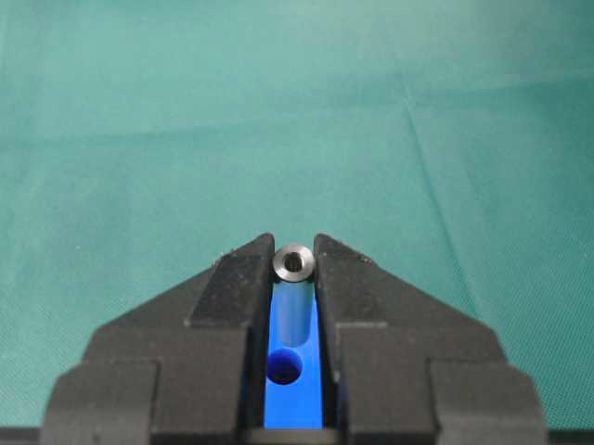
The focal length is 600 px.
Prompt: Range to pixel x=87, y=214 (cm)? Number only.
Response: 30.7

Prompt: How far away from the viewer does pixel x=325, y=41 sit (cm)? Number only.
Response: 37.9

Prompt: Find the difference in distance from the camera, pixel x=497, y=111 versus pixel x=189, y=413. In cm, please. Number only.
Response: 26.5

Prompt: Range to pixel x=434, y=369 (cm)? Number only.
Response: 8.3

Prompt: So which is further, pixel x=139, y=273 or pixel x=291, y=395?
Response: pixel x=139, y=273

